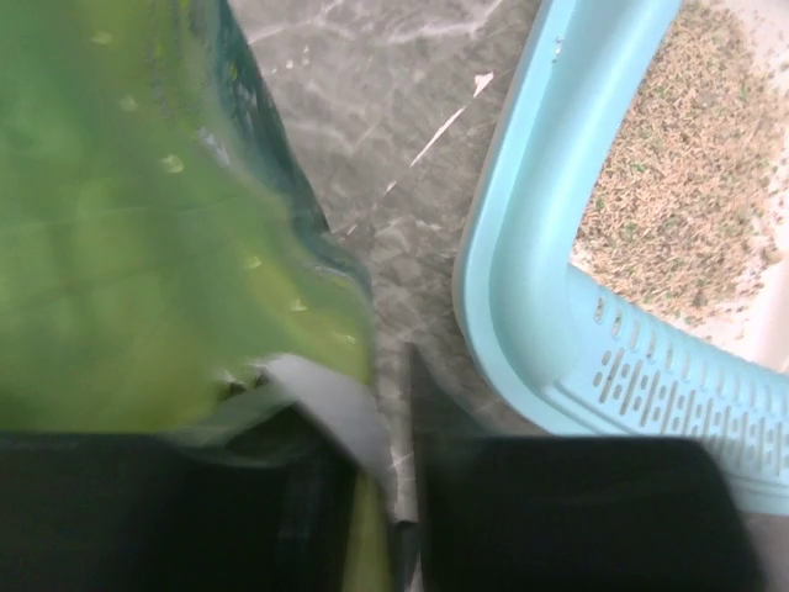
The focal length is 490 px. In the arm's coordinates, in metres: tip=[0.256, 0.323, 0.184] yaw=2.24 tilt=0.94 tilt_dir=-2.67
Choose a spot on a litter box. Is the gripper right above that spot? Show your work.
Litter box: pixel (582, 363)
Where the gripper would land: (330, 331)
Error right in the image ≈ 0.115 m
Error up in the image ≈ -0.013 m
Image right, in the arm's axes = (cos(yaw), sin(yaw)) = (cos(2.24), sin(2.24)) = (-0.620, 0.784)
Image up, in the arm's axes = (-sin(yaw), cos(yaw)) = (-0.784, -0.620)
Move = error right * image right + error up * image up = 0.115 * (-0.620, 0.784) + (-0.013) * (-0.784, -0.620) = (-0.061, 0.098) m
Goal = tip + move = (0.256, 0.323) + (-0.061, 0.098) = (0.195, 0.421) m
Length of the move = sqrt((-0.061)^2 + 0.098^2) = 0.115 m
Lined up (within 0.02 m)? 0.115 >= 0.02, so no
